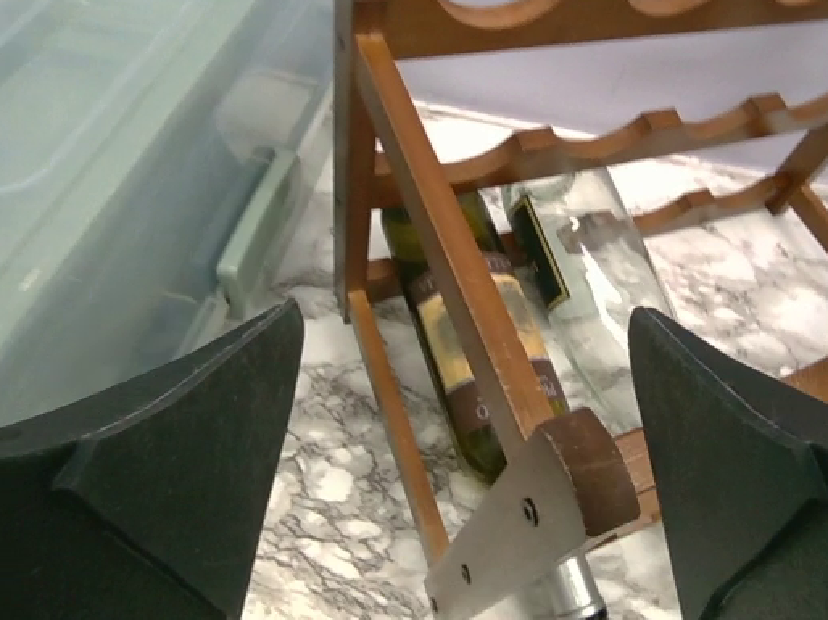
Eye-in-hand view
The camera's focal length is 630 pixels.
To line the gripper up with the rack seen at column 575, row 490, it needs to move 26 millimetres right.
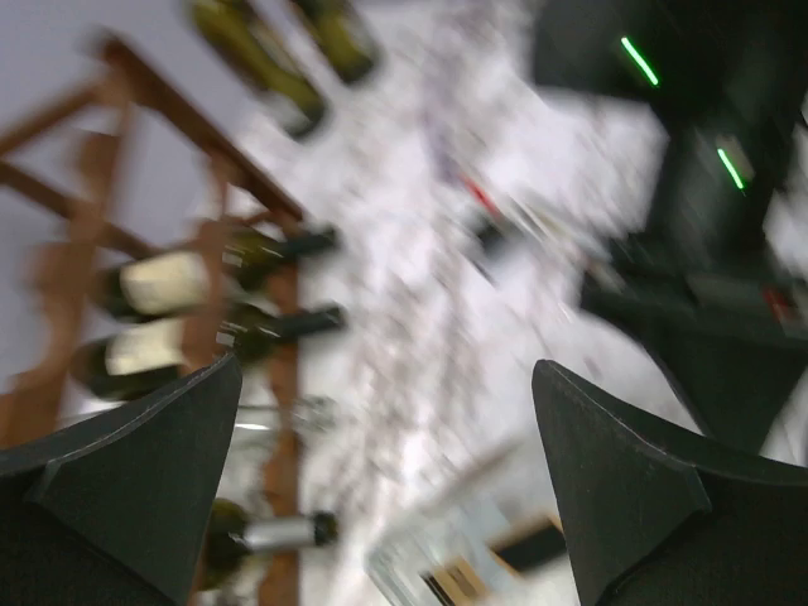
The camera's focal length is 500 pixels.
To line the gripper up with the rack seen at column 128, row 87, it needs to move 218 millimetres left.
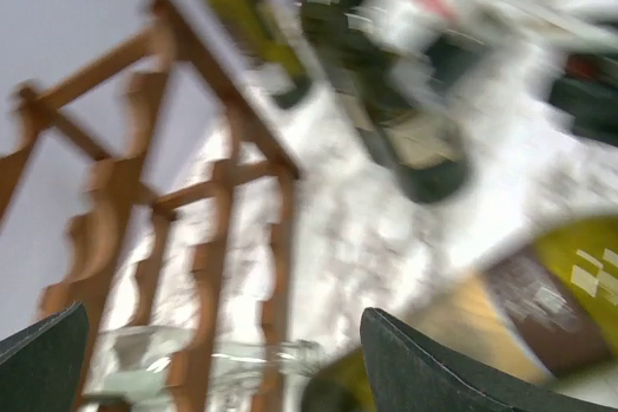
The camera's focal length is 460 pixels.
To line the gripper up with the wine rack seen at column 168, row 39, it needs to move 59 millimetres left.
